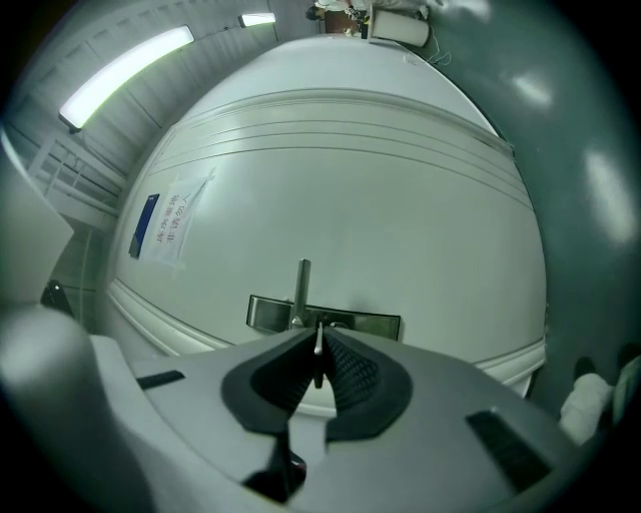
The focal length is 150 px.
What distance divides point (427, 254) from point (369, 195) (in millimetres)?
200

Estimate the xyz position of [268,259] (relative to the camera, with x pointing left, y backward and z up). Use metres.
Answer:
(0.120, -0.334, -0.011)

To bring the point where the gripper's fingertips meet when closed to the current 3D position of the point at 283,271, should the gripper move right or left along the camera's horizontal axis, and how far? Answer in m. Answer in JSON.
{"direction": "left", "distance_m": 0.076}

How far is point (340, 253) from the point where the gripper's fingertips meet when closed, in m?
0.231

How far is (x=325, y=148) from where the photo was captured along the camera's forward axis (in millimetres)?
399

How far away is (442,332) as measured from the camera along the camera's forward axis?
0.271 m

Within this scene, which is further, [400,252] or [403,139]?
[403,139]

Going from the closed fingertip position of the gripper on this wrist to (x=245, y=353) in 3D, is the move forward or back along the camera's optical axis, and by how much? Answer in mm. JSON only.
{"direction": "back", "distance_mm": 48}

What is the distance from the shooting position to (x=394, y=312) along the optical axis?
29.1 centimetres

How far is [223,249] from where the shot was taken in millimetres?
346

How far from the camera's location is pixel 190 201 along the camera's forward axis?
392mm

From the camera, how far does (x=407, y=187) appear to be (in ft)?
1.162

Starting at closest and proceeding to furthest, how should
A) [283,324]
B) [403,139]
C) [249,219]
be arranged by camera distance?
[283,324] < [249,219] < [403,139]

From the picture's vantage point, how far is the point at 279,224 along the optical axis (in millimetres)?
351

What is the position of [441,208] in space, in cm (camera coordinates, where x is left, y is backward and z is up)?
(-32.2, -33.6, 12.2)

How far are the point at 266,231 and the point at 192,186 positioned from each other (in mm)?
370

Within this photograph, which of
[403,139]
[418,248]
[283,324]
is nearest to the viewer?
[283,324]

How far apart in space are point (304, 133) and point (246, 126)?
0.264m

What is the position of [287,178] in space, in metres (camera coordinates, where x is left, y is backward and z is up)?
(0.091, -0.381, 0.205)

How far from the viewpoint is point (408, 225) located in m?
0.331

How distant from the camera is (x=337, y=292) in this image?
12.12 inches

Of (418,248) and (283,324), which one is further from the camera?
(418,248)

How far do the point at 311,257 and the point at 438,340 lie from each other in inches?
13.80

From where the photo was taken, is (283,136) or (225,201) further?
(283,136)

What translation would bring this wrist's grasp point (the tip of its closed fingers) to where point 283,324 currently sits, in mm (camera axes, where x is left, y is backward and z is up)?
(70, -182, -90)

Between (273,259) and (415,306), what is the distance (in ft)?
1.085

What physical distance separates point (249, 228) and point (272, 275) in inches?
5.25
